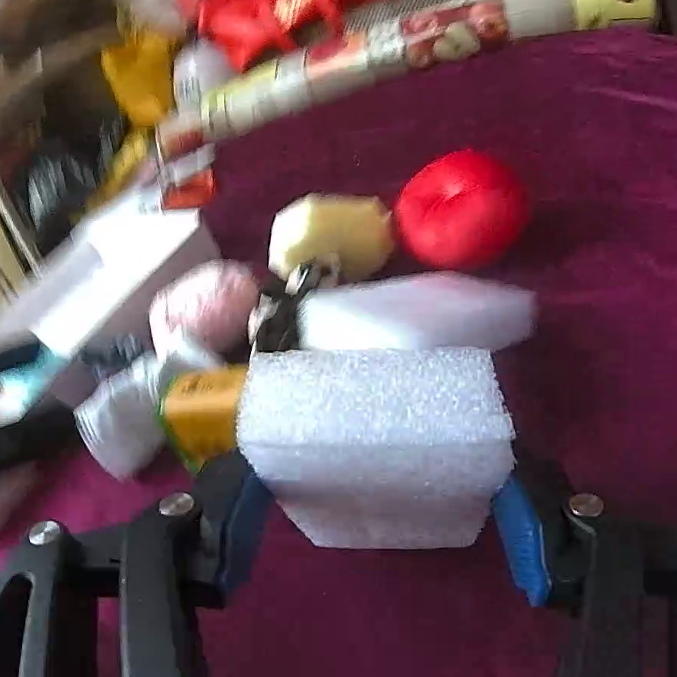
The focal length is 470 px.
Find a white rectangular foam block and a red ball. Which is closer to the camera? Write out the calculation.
White rectangular foam block: pixel (375, 449), depth ≈ 8.3 cm
Red ball: pixel (460, 211), depth ≈ 21.7 cm
Compare the depths: 8.3 < 21.7
Answer: white rectangular foam block
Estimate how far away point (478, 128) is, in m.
0.40
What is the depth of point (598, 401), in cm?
15.6
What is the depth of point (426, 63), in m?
0.64
